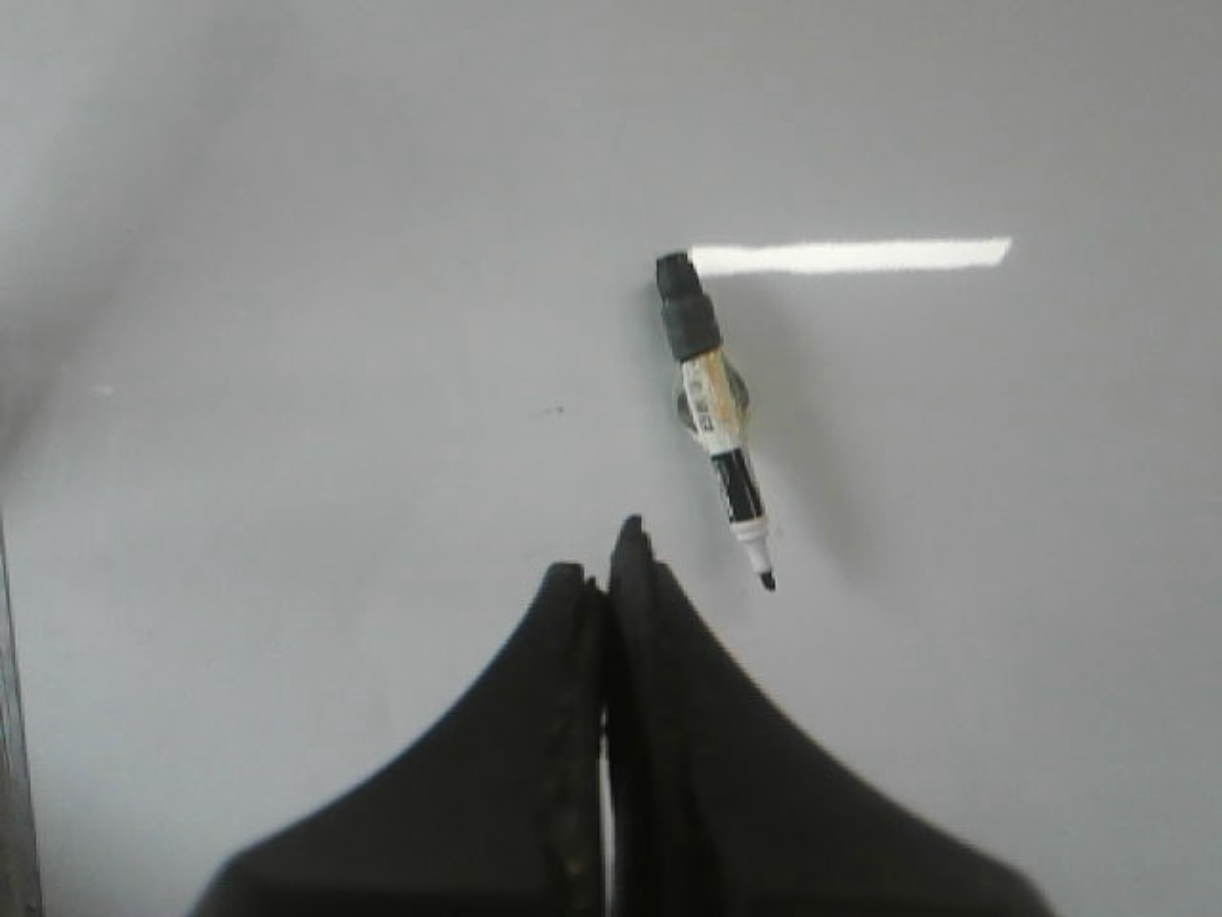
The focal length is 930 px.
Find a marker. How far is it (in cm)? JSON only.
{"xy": [711, 392], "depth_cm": 35.6}
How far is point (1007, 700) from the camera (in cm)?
39.4
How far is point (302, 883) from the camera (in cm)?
5.3
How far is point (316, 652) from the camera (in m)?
0.40
